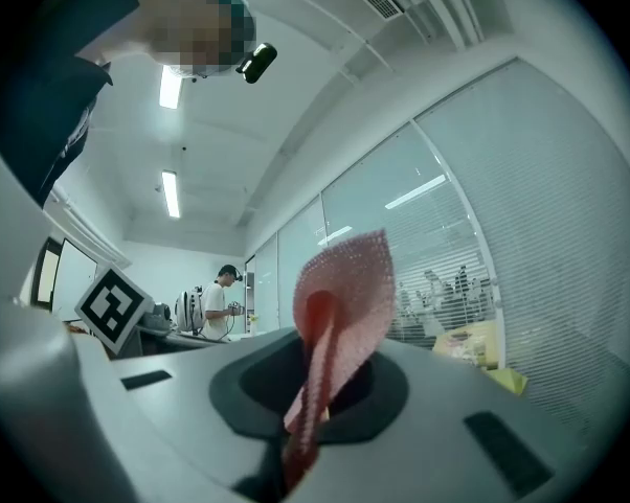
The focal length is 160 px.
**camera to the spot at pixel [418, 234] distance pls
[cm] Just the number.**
79.4

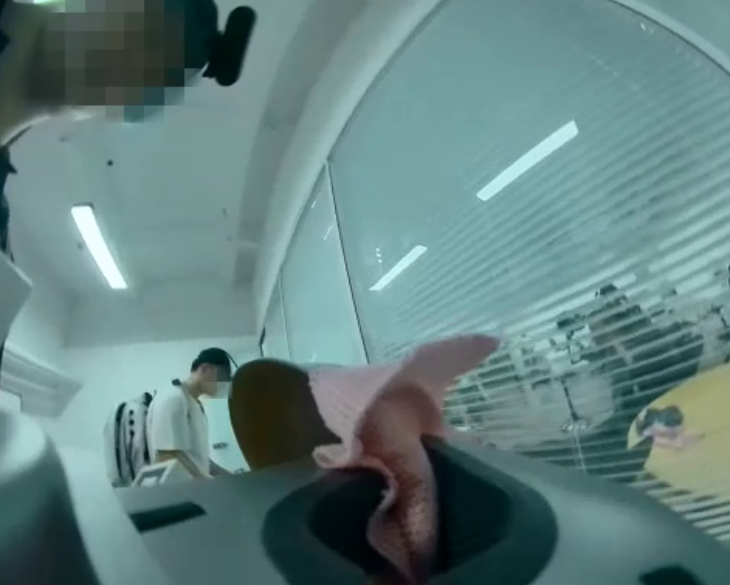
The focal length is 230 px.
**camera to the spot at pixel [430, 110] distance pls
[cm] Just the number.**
54.2

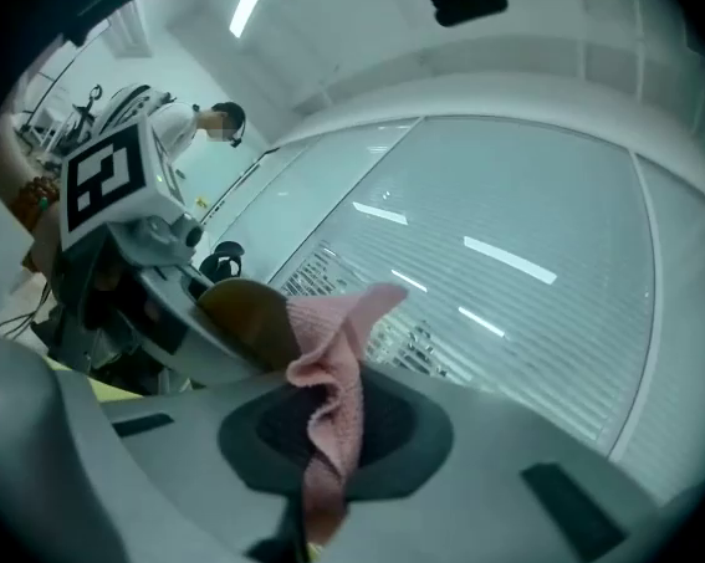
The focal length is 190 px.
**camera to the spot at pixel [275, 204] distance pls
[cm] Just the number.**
106.6

